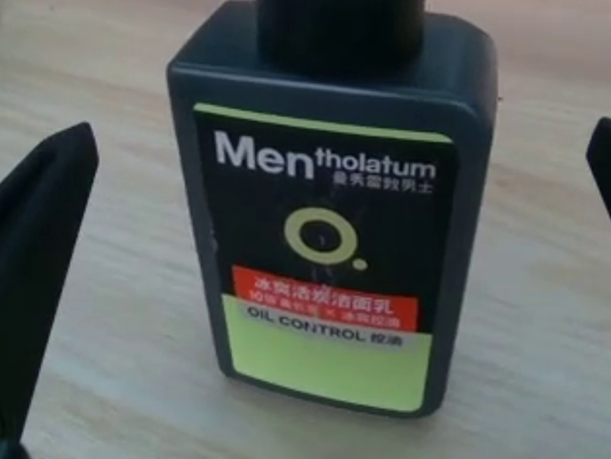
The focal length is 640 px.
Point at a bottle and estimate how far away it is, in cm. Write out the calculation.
Position in the image: (335, 82)
Endpoints: (171, 88), (492, 139)
Size in the image = sqrt((492 - 171)**2 + (139 - 88)**2) = 325 px
Real size ~ 6.2 cm
Depth = focal length * real size / size in the image = 640 * 6.2 / 325 = 12.2 cm
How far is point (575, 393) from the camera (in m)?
0.180
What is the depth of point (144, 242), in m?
0.235
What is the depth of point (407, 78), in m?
0.118
